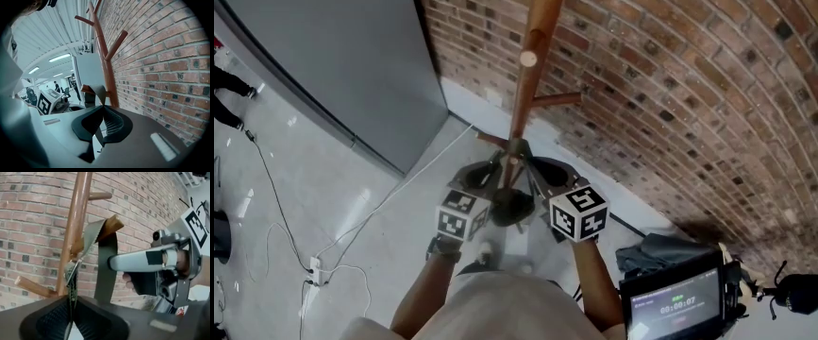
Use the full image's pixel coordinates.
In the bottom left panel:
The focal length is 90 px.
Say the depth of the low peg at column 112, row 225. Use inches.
About 4.4 in from the camera.
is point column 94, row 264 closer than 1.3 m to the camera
yes
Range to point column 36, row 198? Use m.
0.314 m or so.
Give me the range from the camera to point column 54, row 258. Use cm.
It's about 42.4 cm away.
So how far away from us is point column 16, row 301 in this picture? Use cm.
It's about 33.7 cm away.
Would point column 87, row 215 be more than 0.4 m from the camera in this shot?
yes
